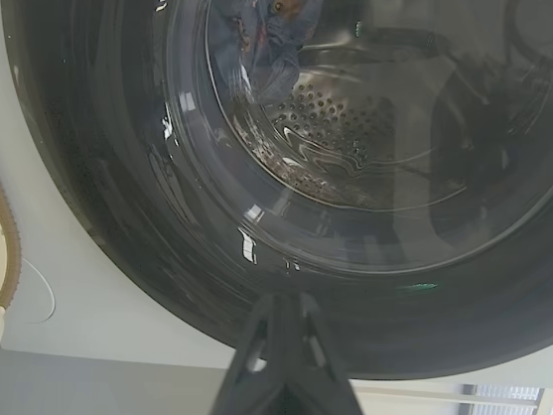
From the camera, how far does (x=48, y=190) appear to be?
42.5cm

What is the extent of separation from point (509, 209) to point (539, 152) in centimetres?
4.5

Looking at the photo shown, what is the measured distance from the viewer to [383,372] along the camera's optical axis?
390mm

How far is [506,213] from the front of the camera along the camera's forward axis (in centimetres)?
34.5

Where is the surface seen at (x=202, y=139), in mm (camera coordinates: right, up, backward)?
(-56, 51, -374)

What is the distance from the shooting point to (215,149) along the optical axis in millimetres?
382

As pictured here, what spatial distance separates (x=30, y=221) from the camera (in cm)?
44.9

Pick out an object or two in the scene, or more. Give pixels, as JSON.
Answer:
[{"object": "drum", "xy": [330, 123]}]

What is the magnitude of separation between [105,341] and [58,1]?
1.138ft

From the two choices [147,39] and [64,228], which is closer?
[147,39]

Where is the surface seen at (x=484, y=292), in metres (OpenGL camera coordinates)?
(0.154, -0.063, -0.350)

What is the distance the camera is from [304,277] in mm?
387

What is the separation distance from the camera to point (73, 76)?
1.064ft

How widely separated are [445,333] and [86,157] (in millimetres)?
296

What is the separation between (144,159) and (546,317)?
309 millimetres

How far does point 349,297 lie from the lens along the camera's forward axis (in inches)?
15.04
